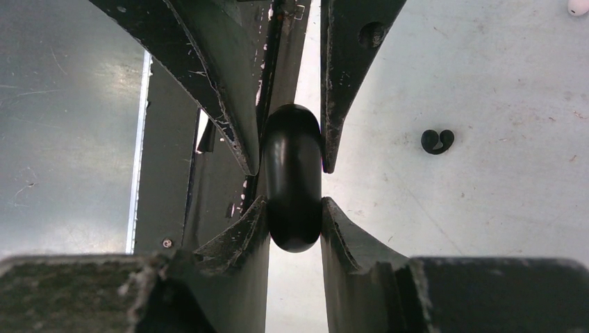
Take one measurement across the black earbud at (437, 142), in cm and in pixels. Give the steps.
Actual size: about 2.7 cm
Edge pixels: (421, 142), (453, 142)
Size in pixels = 453 - 421 = 32 px
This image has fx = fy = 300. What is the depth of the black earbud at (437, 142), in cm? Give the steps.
Distance from the camera = focal length * actual size / size in pixels = 300 * 2.7 / 32 = 25.3 cm
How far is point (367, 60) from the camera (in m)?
0.088
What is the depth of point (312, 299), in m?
0.305
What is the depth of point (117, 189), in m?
0.329
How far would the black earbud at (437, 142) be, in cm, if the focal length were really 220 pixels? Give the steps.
Distance from the camera = focal length * actual size / size in pixels = 220 * 2.7 / 32 = 18.6 cm
